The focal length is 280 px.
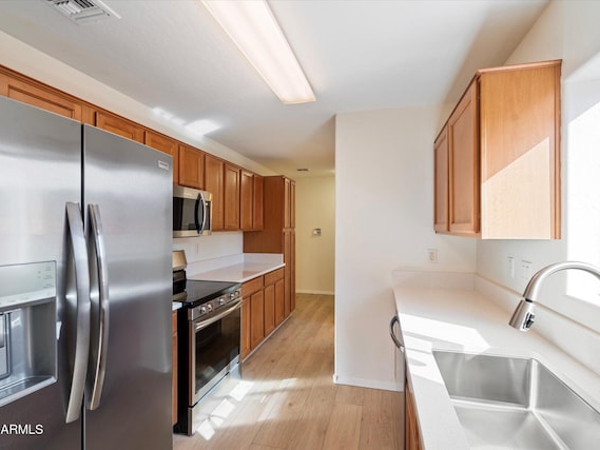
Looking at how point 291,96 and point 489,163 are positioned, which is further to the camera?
point 291,96

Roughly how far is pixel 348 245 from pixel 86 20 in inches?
88.5

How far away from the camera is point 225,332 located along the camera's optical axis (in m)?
2.35

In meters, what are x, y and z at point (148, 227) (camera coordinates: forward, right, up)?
(1.32, -0.71, -0.01)

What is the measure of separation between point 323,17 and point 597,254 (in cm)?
162

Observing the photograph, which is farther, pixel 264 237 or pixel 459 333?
pixel 264 237

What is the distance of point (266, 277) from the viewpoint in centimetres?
340

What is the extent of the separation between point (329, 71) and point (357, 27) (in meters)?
0.43

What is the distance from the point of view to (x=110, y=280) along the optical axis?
1.11 meters

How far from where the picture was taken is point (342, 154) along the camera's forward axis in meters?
2.59

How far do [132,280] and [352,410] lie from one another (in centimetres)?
190

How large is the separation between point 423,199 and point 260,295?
2.03 metres

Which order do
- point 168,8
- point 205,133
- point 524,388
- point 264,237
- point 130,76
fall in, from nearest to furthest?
point 524,388 < point 168,8 < point 130,76 < point 205,133 < point 264,237

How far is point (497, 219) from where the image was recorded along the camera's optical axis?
124 cm

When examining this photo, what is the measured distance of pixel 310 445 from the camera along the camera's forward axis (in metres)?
1.81

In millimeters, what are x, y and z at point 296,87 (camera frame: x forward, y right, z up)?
(2044, -21, 1002)

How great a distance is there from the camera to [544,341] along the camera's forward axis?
1258mm

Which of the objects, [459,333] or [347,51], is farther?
[347,51]

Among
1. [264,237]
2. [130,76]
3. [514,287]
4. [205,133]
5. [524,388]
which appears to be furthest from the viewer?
[264,237]

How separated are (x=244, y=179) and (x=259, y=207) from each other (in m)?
0.56

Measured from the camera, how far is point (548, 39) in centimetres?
131

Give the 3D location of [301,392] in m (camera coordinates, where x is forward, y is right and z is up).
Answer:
(2.39, 0.01, -1.43)

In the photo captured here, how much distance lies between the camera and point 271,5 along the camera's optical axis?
4.38ft
